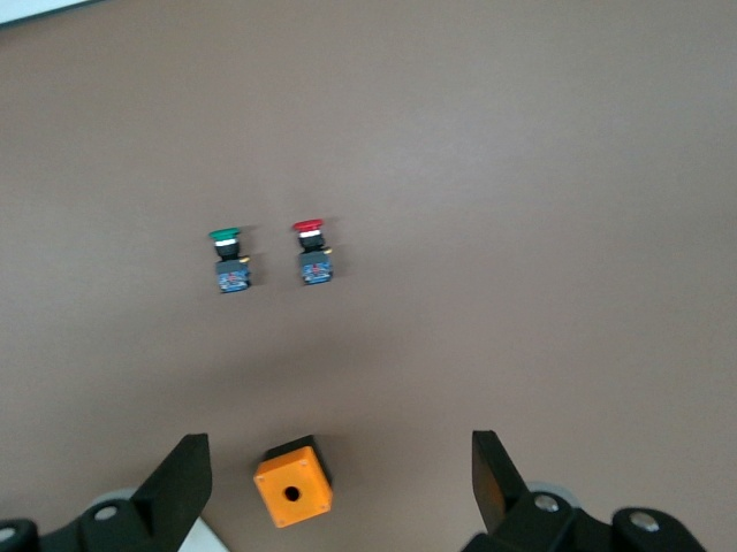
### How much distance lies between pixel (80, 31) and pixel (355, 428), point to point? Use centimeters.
61.2 cm

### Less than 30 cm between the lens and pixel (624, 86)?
no

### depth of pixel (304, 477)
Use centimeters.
55.6 cm

